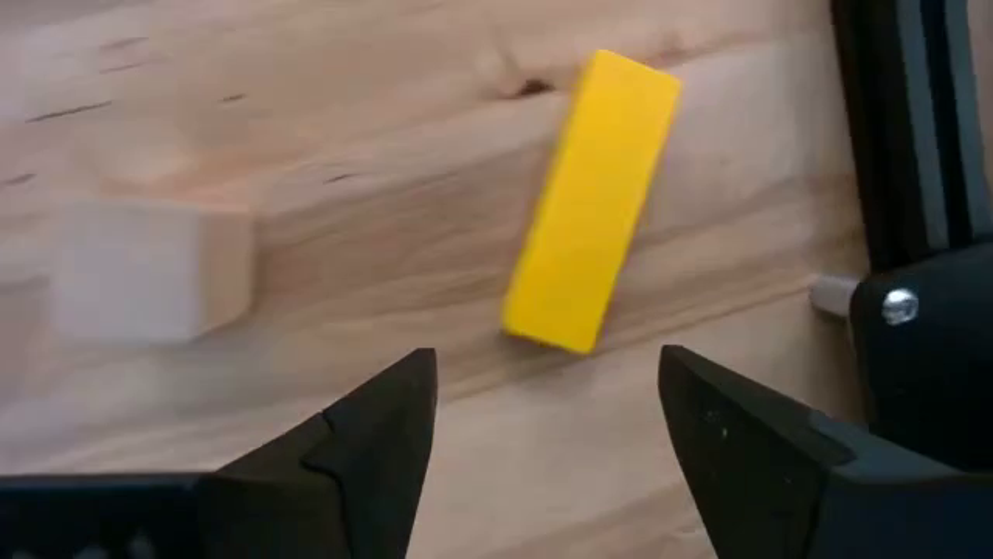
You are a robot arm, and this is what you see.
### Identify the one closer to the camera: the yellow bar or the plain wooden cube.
plain wooden cube

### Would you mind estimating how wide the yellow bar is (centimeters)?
2.6

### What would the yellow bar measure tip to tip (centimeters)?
7.6

